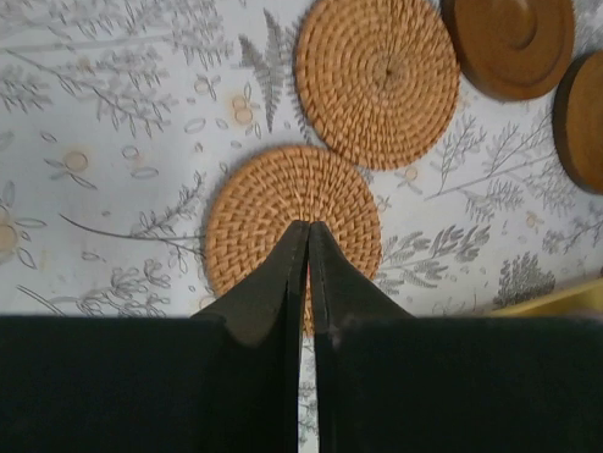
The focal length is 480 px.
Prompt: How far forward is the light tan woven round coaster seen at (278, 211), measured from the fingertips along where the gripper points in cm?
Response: 5.5

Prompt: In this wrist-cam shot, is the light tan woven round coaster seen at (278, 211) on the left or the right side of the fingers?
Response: left

